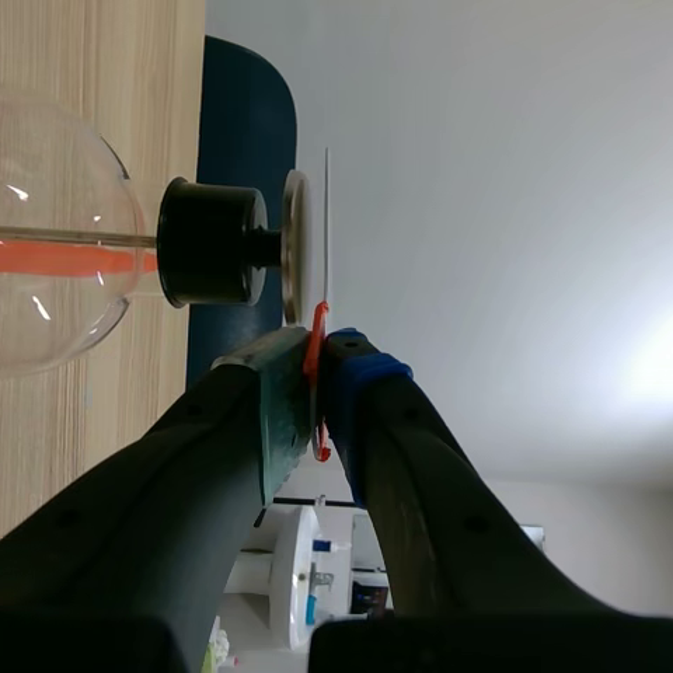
### Which side border of the image, right or left, has more space between it and the black stopper?
right

### Suppose the image is mirrored so that its top and bottom trade places. Is the black stopper then on the right or left side?
left

